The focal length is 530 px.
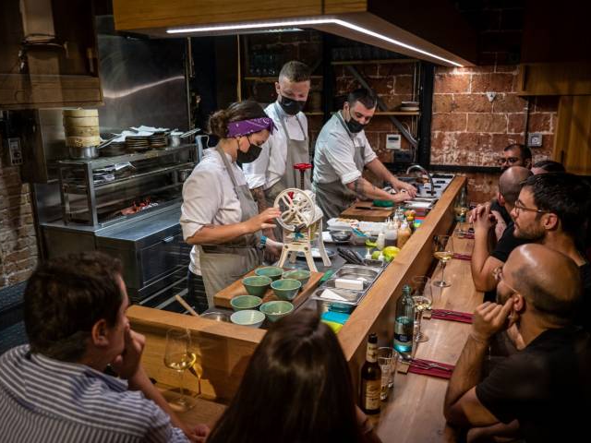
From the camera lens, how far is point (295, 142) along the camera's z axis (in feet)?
15.4

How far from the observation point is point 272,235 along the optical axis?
11.7 feet

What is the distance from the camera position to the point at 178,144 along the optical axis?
5.38 metres

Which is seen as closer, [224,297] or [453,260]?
[224,297]

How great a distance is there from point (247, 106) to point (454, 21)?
1.52 meters

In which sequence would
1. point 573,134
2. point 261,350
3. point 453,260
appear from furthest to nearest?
1. point 573,134
2. point 453,260
3. point 261,350

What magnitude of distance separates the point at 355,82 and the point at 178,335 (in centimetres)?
528

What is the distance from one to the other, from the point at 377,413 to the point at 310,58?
5.51 m

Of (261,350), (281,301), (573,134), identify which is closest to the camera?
(261,350)

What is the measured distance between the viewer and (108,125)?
5.23m

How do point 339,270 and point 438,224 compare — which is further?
point 438,224

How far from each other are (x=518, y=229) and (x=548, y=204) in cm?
22

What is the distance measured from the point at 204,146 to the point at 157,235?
7.97ft

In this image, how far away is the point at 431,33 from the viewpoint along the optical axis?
2.48m

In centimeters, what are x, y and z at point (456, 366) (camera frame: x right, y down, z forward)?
(62, 56, 204)

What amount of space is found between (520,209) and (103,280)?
2.21 meters

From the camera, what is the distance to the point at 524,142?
20.1ft

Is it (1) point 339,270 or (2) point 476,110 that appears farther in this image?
(2) point 476,110

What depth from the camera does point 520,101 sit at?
239 inches

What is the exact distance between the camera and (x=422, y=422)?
1932mm

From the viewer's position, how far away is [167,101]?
6.07 metres

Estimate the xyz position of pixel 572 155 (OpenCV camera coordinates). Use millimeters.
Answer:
(3023, -722, 5769)

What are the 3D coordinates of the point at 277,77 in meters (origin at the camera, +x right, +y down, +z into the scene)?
(-0.23, -1.82, 6.60)
